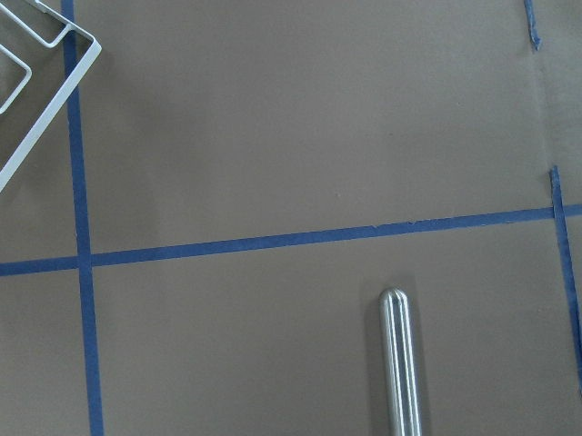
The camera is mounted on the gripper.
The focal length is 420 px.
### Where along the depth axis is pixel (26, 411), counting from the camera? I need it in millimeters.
317 millimeters.

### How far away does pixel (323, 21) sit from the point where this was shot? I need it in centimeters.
36.4 centimeters.

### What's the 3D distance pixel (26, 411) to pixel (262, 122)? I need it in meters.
0.288 meters.

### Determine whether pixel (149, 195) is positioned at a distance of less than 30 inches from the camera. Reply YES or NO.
YES.

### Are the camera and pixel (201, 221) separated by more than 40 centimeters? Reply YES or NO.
NO.

